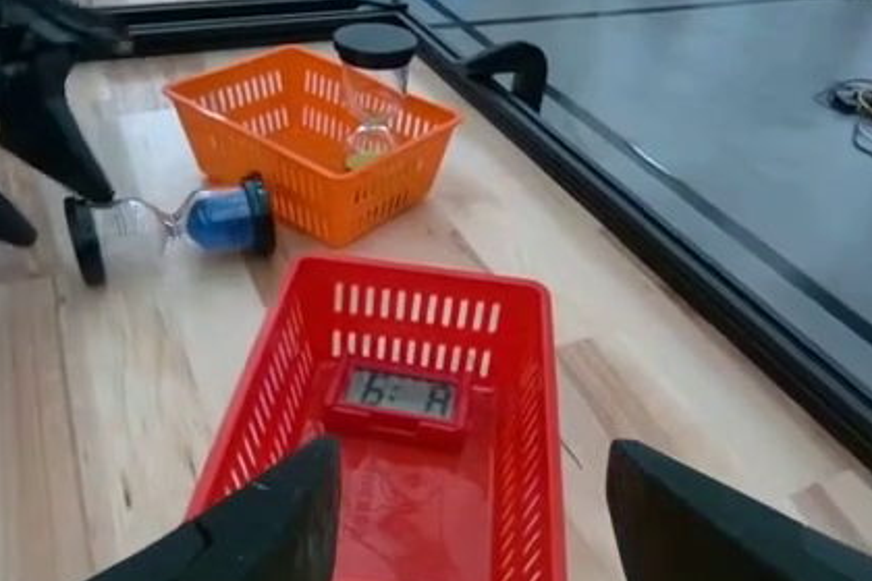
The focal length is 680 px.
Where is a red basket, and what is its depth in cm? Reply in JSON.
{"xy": [449, 542], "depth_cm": 26.2}
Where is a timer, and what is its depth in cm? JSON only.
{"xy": [395, 401], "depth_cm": 29.6}
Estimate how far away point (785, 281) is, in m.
1.97
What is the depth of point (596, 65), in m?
3.11
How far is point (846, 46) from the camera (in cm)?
344.8
